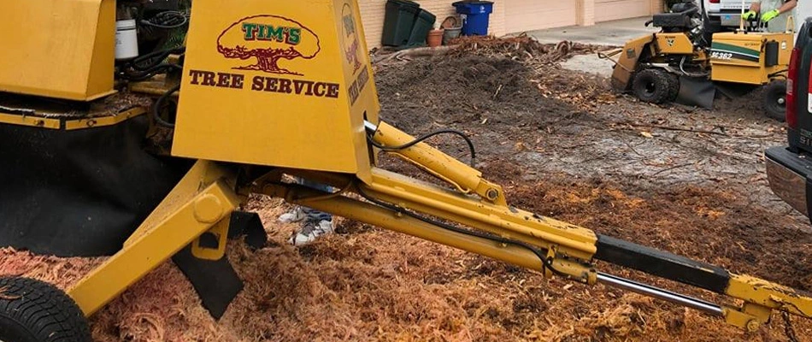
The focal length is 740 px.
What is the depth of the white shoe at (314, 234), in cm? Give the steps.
Edges: (289, 241), (332, 220)
Physical span across the view ≈ 30.0 cm
Span in pixels = √((332 - 289)² + (241 - 220)²) = 48 px
Depth = focal length · physical span / span in pixels = 740 · 30.0 / 48 = 462.5 cm
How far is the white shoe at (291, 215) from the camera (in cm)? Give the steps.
Edges: (278, 216), (308, 217)
Physical span across the view ≈ 19.9 cm
Span in pixels = √((308 - 278)² + (217 - 216)²) = 30 px
Depth = focal length · physical span / span in pixels = 740 · 19.9 / 30 = 490.9 cm
